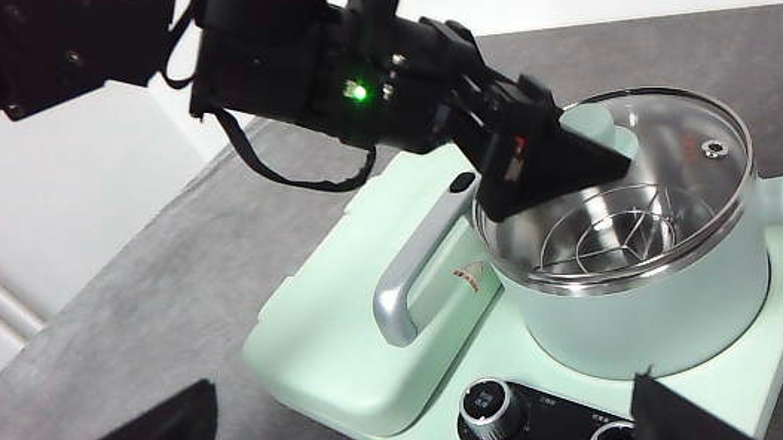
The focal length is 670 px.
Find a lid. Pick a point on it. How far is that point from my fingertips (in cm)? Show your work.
Where the fingertips would meet: at (428, 399), depth ≈ 12.3 cm
Lid: at (611, 237), depth ≈ 38.4 cm
Forward = object depth - fingertip depth = 38.4 - 12.3 = 26.1 cm
Right of the fingertips ≈ 10.7 cm
Down from the fingertips ≈ -3.0 cm
Distance = sqrt(forward^2 + right^2 + down^2) = sqrt(26.1^2 + 10.7^2 + (-3.0)^2) = 28.4 cm
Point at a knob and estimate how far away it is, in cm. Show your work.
Location: (492, 412)
Edges: (468, 387), (514, 433)
Apparent size = sqrt((514 - 468)^2 + (433 - 387)^2) = 65 px
Actual size ≈ 3.8 cm
Distance = focal length * actual size / apparent size = 670 * 3.8 / 65 = 39.2 cm
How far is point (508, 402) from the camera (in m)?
0.389
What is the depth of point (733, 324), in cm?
36.9
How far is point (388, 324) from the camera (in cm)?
43.0
